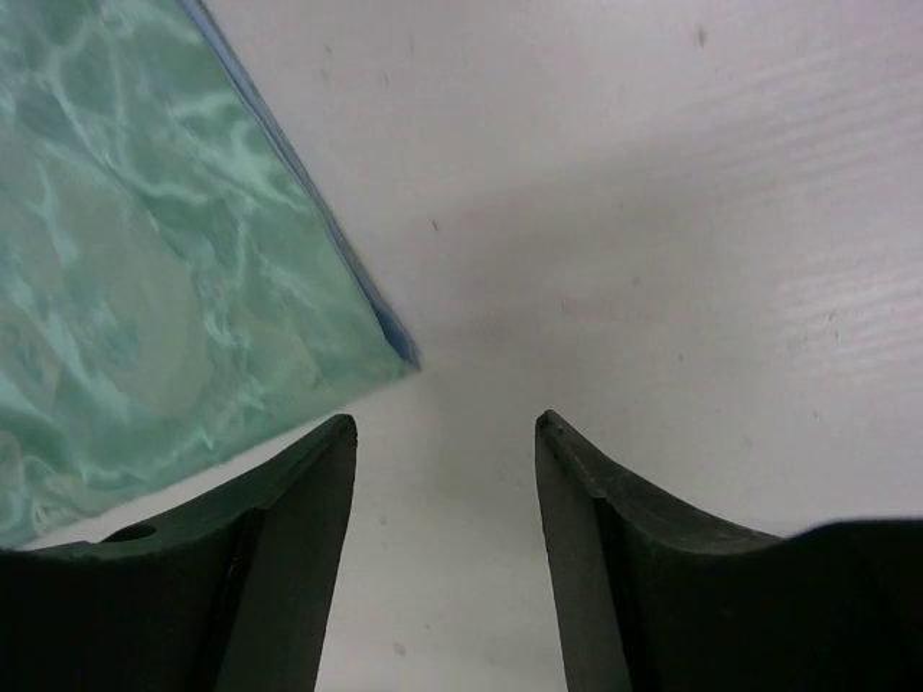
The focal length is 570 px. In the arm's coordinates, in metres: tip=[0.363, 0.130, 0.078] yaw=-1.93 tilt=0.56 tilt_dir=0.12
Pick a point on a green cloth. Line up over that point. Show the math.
Green cloth: pixel (188, 316)
Spot straight below the gripper: (487, 357)
Error right in the picture ≈ -0.117 m
Error up in the picture ≈ 0.006 m
Picture right, in the arm's axes = (cos(yaw), sin(yaw)) = (cos(-1.93), sin(-1.93)) = (-0.352, -0.936)
Picture up, in the arm's axes = (-sin(yaw), cos(yaw)) = (0.936, -0.352)
Move = error right × picture right + error up × picture up = -0.117 × (-0.352, -0.936) + 0.006 × (0.936, -0.352) = (0.047, 0.107) m
Goal = tip + move = (0.363, 0.130) + (0.047, 0.107) = (0.410, 0.237) m
Distance to move = √(0.047² + 0.107²) = 0.117 m
Lined up before moving (within 0.02 m)? 0.117 ≥ 0.02, so no
